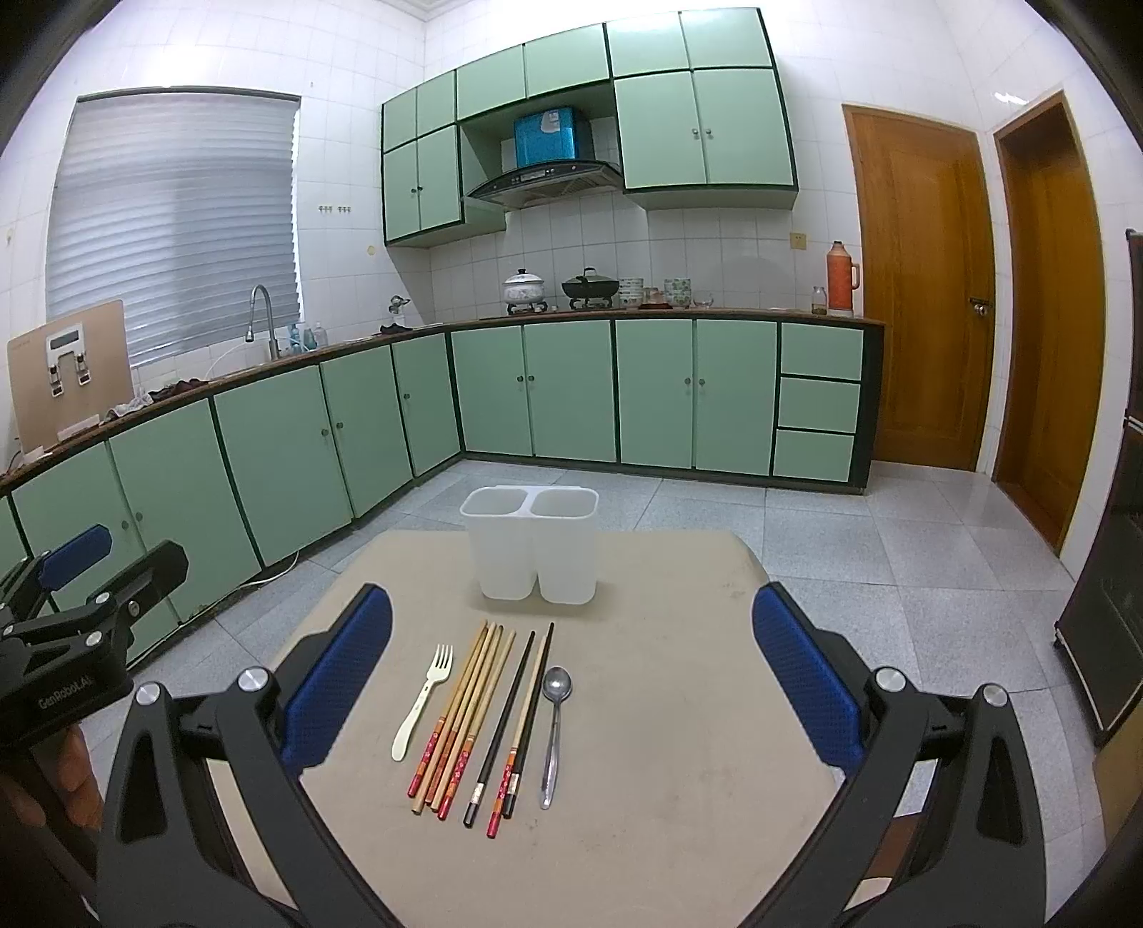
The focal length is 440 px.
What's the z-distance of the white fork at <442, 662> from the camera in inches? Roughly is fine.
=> Somewhere near 17 inches.
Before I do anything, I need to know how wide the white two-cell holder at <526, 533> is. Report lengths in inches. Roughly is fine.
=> Somewhere near 6 inches.
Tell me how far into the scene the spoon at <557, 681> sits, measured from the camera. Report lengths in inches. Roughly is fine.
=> Its depth is about 15 inches.
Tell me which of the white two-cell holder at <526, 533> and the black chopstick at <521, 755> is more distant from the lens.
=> The white two-cell holder is farther.
